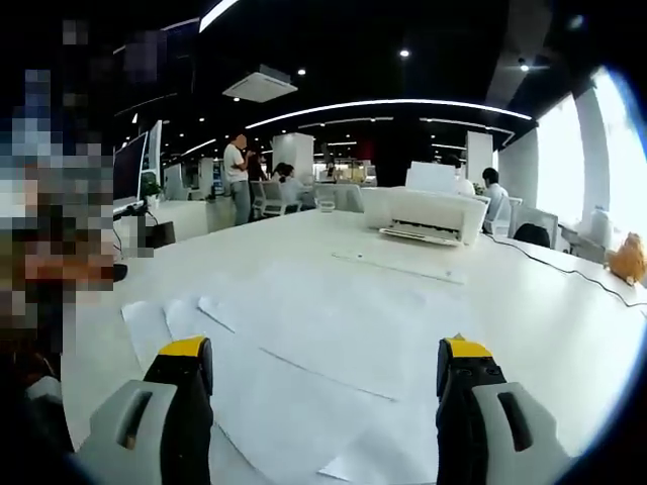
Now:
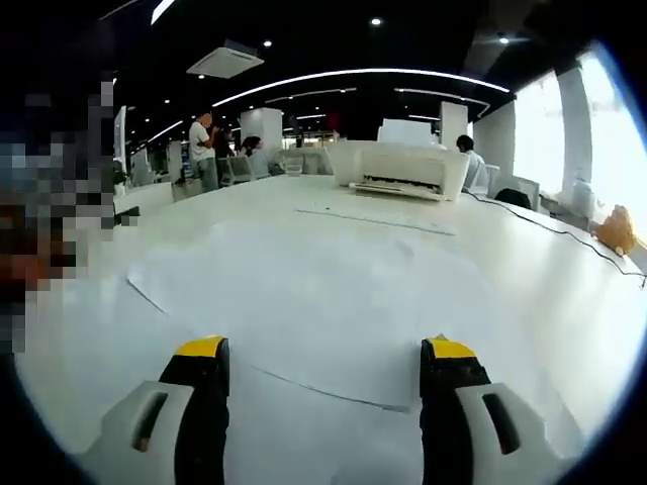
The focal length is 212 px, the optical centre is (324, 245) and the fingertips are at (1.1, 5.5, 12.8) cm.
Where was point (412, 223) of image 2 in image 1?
[430, 271]
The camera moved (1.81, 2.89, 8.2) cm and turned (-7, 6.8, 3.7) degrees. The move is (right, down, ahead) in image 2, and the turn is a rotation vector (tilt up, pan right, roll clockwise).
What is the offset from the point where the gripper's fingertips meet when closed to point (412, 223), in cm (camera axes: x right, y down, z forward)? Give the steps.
Match in image 1: (430, 271)
Lens distortion: too large to triangulate
Depth ≈ 33.0 cm
Right of the camera ≈ 14.7 cm
Down from the camera ≈ -3.5 cm
From the fingertips = (right, down, depth) - fingertips = (14.7, -3.5, 33.0) - (1.1, 5.5, 12.8) = (13.6, -9.0, 20.2) cm
Would the fingertips close on that exact spot? no
